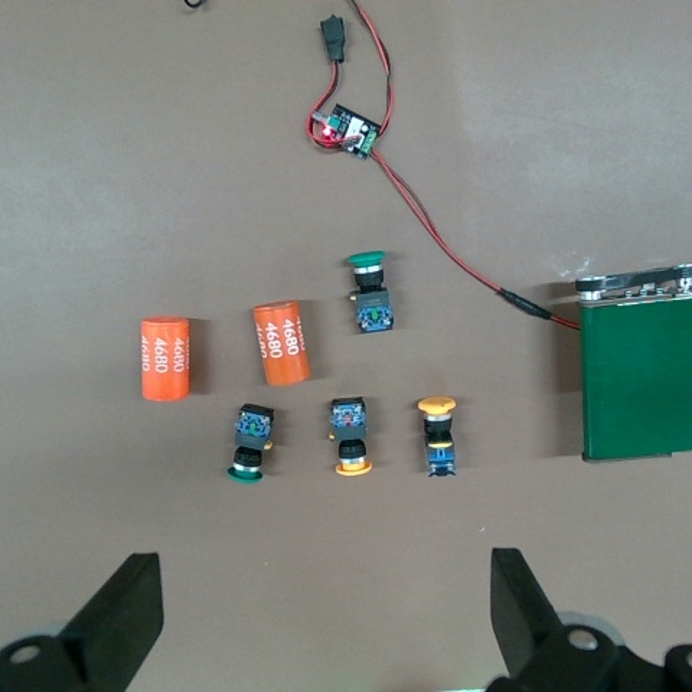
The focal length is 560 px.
> Euclidean distance, fingertips → the orange cylinder at pixel (278, 325) (centimetres)? Digits only.
40.0
